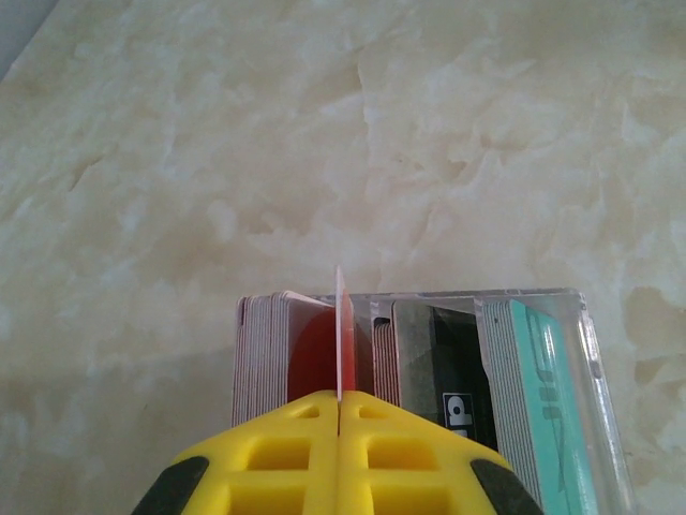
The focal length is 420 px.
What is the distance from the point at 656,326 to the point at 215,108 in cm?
24.7

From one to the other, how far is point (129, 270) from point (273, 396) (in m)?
0.155

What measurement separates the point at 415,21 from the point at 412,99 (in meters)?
0.055

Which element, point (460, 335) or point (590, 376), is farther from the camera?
point (590, 376)

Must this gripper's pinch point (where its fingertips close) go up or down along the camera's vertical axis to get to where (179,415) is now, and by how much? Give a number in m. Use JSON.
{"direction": "down", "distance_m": 0.037}

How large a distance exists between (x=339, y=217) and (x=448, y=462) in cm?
15.8

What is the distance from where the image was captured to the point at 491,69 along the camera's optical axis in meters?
0.223

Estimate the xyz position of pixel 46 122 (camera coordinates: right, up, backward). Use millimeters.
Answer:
(-193, 92, -278)

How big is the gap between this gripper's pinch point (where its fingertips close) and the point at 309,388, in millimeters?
21

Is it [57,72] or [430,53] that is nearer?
[430,53]

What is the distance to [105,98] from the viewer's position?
10.83 inches

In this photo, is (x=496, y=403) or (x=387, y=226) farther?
(x=387, y=226)

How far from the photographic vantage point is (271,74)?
0.252 m

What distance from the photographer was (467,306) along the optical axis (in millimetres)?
136

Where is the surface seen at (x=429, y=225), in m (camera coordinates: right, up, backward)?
(0.044, 0.017, -0.201)

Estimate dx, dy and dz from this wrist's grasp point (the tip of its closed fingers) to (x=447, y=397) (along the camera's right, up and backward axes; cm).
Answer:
(3.4, -0.8, -3.7)

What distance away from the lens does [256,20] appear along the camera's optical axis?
0.887ft

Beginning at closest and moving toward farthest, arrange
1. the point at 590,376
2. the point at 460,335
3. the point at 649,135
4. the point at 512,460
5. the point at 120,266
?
1. the point at 512,460
2. the point at 460,335
3. the point at 590,376
4. the point at 649,135
5. the point at 120,266

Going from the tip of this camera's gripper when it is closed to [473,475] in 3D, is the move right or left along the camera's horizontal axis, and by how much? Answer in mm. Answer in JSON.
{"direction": "right", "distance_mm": 19}

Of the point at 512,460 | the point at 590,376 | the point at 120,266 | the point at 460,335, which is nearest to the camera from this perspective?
the point at 512,460

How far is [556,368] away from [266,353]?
0.099 m

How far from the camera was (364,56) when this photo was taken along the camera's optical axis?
243 millimetres

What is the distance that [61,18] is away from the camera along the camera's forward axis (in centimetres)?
31.3

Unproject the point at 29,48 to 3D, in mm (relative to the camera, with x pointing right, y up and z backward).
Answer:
(-227, 157, -309)

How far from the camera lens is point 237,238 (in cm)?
21.9

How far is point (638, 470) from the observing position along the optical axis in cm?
15.3

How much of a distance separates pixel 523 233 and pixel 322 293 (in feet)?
0.315
